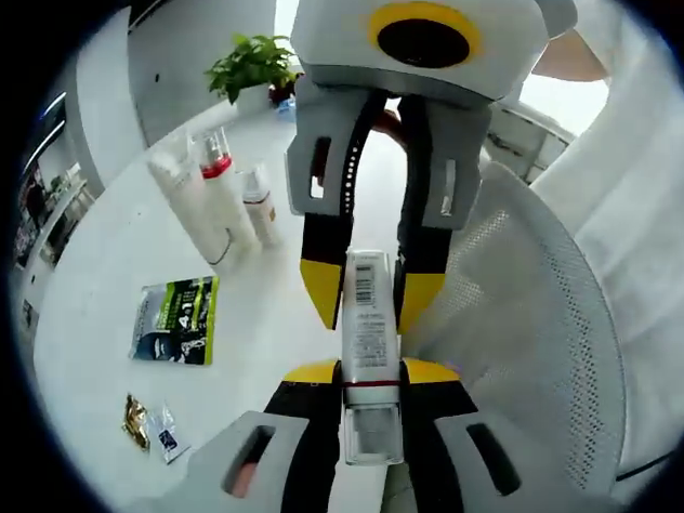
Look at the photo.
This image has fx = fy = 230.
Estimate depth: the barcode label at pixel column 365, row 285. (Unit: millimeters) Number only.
127
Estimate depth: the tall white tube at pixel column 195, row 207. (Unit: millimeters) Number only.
191
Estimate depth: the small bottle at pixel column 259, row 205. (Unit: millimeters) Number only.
239
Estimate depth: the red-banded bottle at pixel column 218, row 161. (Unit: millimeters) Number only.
209
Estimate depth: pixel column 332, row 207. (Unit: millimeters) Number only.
97
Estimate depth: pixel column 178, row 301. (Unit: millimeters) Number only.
247
